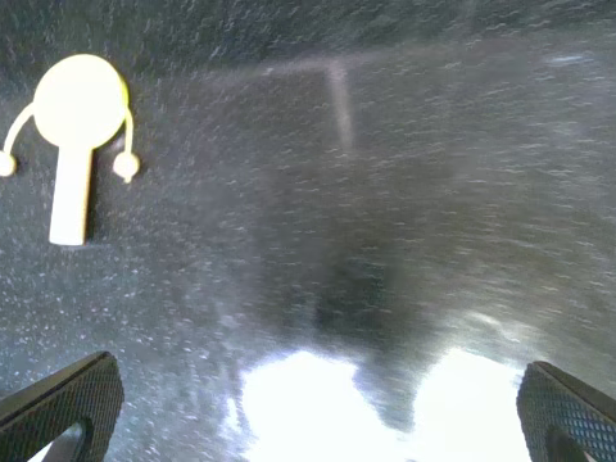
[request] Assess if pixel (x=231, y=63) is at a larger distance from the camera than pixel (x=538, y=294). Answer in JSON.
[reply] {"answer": true}
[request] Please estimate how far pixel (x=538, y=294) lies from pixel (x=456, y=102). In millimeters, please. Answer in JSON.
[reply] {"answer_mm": 102}
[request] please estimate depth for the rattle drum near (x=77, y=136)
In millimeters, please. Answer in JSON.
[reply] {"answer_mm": 222}
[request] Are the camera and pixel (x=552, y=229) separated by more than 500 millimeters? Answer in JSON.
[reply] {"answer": false}
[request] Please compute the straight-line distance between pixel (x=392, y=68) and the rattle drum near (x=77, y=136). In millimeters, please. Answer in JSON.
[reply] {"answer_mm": 167}
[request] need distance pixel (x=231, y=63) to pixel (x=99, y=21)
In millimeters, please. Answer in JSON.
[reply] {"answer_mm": 81}
